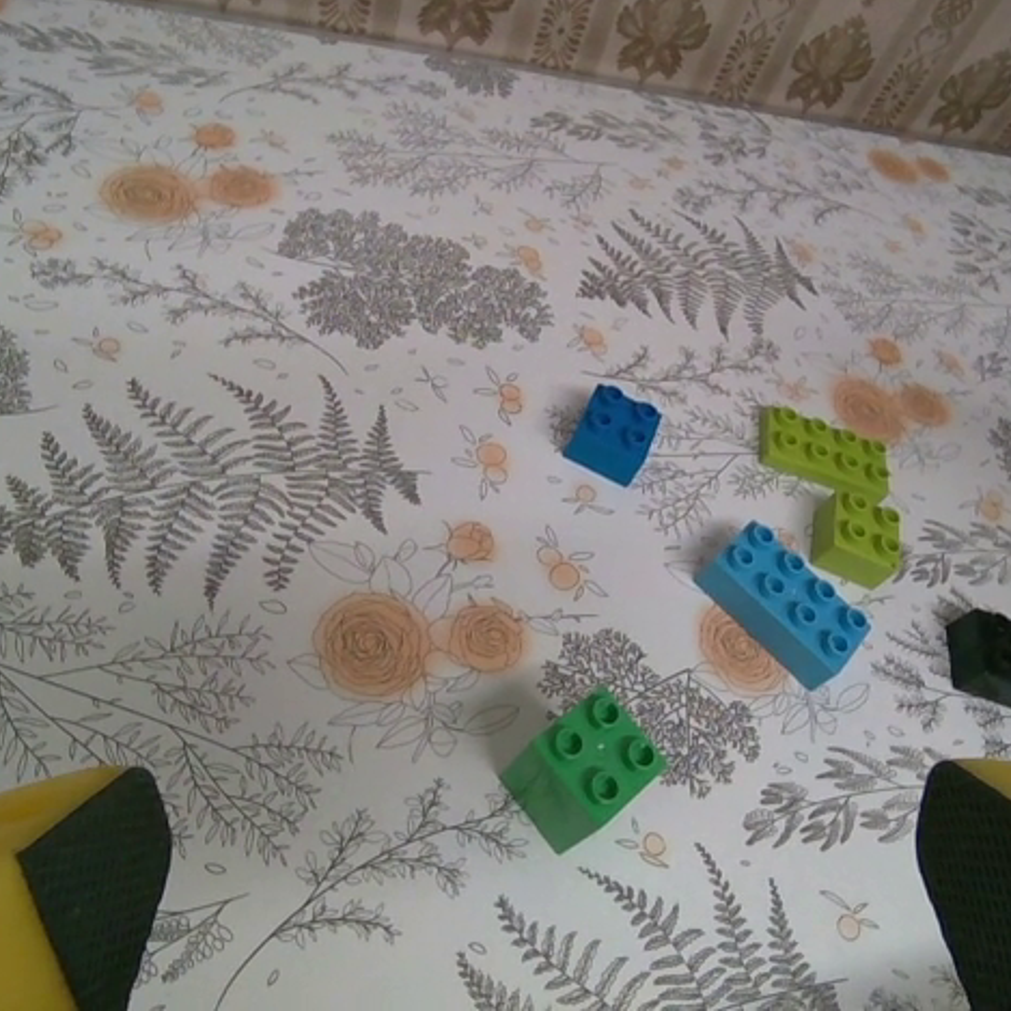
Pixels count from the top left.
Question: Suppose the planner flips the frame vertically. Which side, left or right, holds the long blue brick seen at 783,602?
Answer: right

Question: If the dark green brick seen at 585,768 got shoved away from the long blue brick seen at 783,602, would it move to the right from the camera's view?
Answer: no

